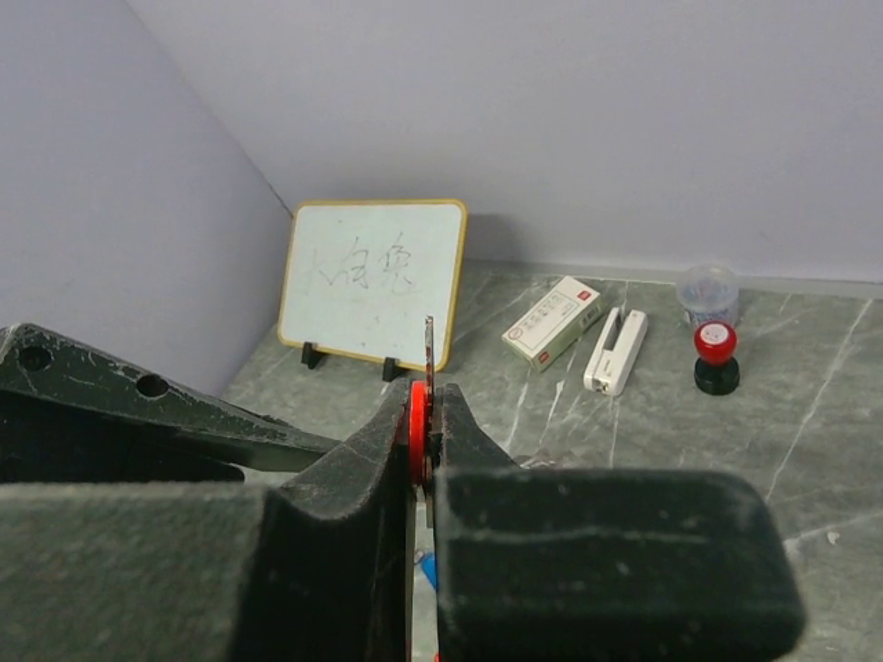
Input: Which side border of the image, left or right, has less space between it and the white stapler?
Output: right
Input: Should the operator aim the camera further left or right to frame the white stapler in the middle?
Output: right
